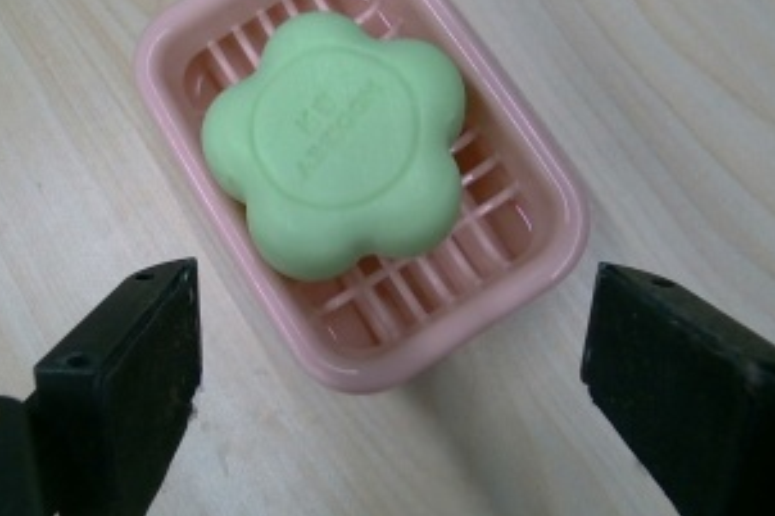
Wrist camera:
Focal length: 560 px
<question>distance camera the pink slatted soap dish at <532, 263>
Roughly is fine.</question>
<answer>14 cm</answer>
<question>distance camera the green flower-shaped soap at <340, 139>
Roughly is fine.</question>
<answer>13 cm</answer>
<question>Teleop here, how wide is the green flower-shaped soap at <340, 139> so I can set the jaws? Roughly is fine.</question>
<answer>6 cm</answer>
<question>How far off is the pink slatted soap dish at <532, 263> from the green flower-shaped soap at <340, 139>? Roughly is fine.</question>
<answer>6 cm</answer>
